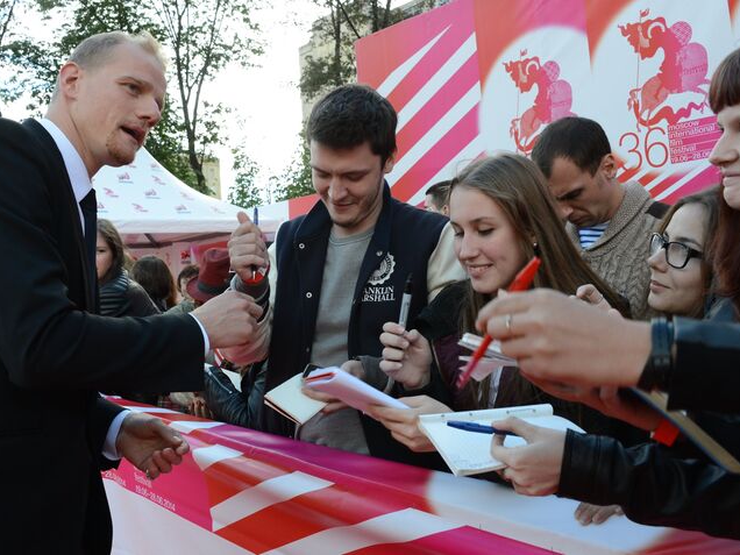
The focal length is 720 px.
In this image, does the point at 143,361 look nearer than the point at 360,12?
Yes

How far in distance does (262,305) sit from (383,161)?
0.65 m

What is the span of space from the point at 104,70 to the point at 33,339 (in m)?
0.87

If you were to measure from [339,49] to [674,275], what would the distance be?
18.3 m

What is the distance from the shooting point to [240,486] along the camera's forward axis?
2.30m

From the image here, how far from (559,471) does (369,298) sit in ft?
3.59

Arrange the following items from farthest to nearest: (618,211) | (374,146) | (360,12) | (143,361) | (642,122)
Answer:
(360,12) > (642,122) > (618,211) > (374,146) > (143,361)

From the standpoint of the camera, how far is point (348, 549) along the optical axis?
1897 millimetres

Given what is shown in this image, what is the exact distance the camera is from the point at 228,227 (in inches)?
468

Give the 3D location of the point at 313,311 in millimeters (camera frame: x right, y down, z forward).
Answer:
(-188, 112, 2390)

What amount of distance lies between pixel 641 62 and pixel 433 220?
2391 mm

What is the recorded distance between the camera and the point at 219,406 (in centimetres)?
309

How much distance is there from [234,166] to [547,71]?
2122cm

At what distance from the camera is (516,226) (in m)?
2.12

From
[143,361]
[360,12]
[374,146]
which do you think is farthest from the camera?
[360,12]

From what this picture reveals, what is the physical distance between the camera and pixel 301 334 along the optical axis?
2400 millimetres

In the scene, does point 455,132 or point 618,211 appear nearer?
point 618,211

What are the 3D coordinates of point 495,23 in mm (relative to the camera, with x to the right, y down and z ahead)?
(883, -1792, 5127)

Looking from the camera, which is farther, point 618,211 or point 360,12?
point 360,12

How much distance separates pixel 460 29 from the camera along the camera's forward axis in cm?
576

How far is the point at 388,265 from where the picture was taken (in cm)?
235

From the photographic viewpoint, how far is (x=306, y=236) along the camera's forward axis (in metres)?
2.50

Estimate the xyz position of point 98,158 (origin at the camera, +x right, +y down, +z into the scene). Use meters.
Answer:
(-0.75, -0.33, 1.96)
